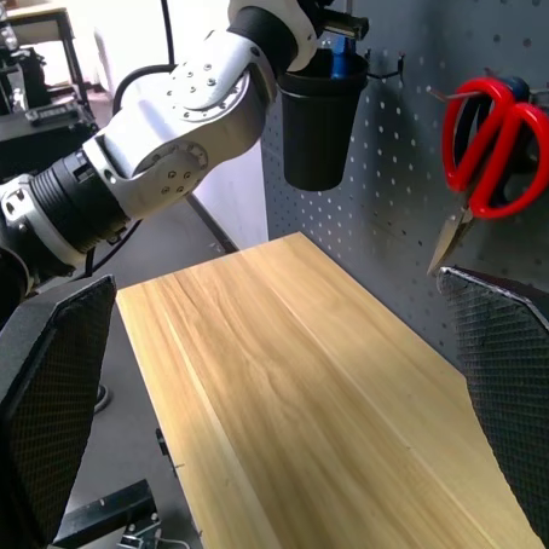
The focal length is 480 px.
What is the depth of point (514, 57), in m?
0.323
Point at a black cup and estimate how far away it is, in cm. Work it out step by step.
Pixel: (321, 96)
Endpoints: (283, 120), (353, 120)
Apparent size = 353 - 283 = 70 px
True size ≈ 6.4 cm
Distance from the camera = focal length × true size / apparent size = 480 × 6.4 / 70 = 43.9 cm
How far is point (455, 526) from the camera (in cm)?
35.5
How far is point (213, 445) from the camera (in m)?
0.450
